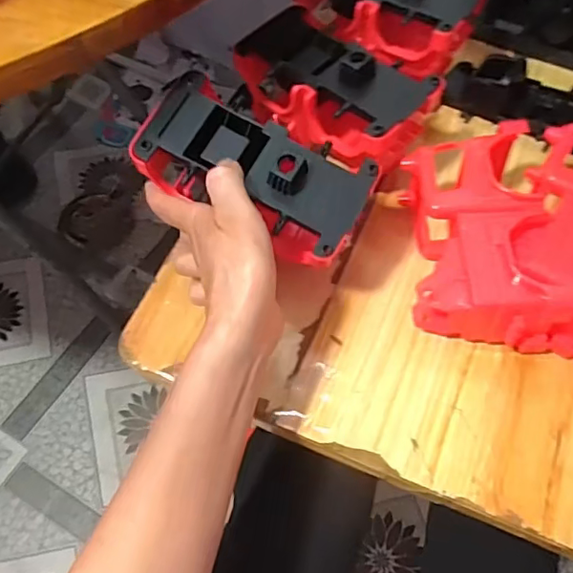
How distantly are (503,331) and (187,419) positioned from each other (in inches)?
8.31

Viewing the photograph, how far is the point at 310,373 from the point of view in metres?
0.40

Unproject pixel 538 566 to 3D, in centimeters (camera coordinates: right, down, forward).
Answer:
(21.4, 23.8, 47.5)

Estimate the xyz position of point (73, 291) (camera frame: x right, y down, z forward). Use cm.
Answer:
(-40.0, 1.0, 104.9)

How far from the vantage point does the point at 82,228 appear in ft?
3.69

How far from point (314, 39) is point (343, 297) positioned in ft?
0.67

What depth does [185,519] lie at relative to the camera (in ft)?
0.93

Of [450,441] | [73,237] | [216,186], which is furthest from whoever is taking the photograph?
[73,237]

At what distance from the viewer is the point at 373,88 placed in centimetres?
41.5

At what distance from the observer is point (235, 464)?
0.31 meters

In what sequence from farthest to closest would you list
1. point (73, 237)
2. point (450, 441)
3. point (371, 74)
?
point (73, 237) → point (371, 74) → point (450, 441)

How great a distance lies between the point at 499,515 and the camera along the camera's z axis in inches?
13.66

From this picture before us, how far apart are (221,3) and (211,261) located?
1182mm

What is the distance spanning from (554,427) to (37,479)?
80.3cm

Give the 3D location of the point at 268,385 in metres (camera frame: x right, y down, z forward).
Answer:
(-0.012, 0.069, 0.391)

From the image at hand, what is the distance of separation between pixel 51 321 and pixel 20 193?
0.33 metres

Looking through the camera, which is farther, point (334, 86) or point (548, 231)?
point (334, 86)

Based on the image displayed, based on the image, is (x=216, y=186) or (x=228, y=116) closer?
(x=216, y=186)

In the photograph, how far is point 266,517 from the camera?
42.8cm

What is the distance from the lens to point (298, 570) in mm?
401

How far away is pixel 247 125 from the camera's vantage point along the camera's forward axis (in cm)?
37.8

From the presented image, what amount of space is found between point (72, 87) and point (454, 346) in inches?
45.87

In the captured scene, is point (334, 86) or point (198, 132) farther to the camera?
point (334, 86)
